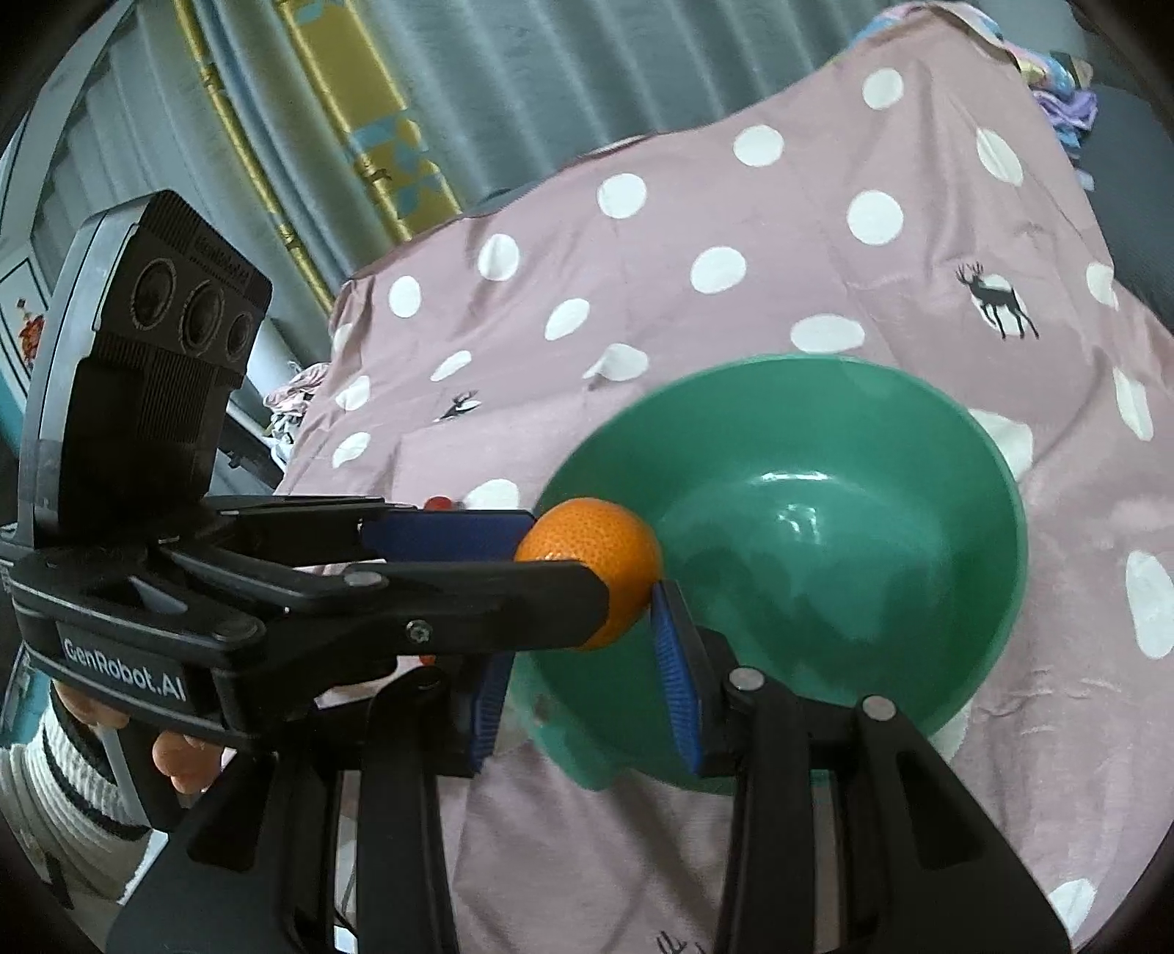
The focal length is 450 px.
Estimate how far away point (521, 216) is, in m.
0.57
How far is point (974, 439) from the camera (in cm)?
12.8
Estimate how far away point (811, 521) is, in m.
0.22
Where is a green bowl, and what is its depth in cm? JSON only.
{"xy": [833, 514], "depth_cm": 21.6}
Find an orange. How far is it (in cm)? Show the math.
Location: (601, 534)
Endpoints: (555, 506), (638, 619)
Apparent size = √((638 - 555)² + (619 - 506)²) = 140 px
Actual size ≈ 3.8 cm
Depth = focal length · actual size / apparent size = 450 · 3.8 / 140 = 12.2 cm
